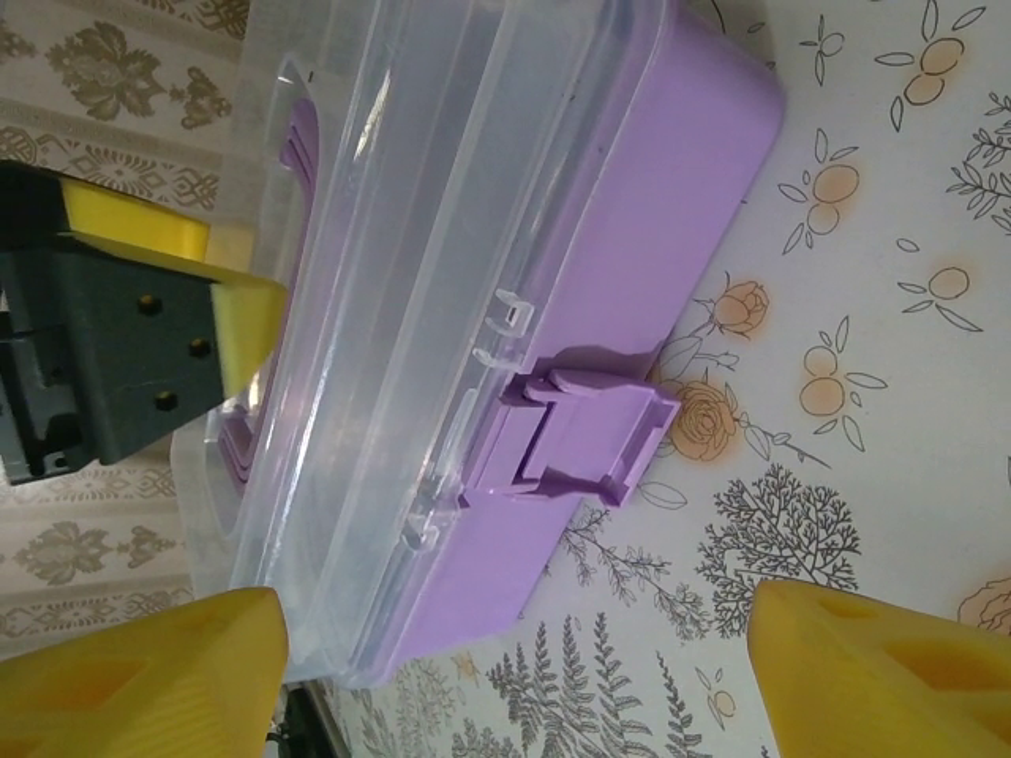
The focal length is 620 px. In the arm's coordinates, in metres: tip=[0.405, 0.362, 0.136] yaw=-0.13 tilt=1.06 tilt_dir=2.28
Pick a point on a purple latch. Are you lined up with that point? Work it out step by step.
Purple latch: at (575, 442)
Spot straight below the gripper: (867, 554)
Offset right in the picture ≈ -0.070 m
Offset up in the picture ≈ 0.033 m
Picture right, in the arm's axes = (cos(yaw), sin(yaw)) = (cos(-0.13), sin(-0.13)) = (0.992, -0.130)
Picture up, in the arm's axes = (-sin(yaw), cos(yaw)) = (0.130, 0.992)
Move = offset right · picture right + offset up · picture up = -0.070 · (0.992, -0.130) + 0.033 · (0.130, 0.992) = (-0.065, 0.042) m
Goal = tip + move = (0.405, 0.362) + (-0.065, 0.042) = (0.340, 0.404) m
Distance to move = √((-0.065)² + 0.042²) = 0.077 m
Lined up (within 0.02 m)? 0.077 ≥ 0.02, so no
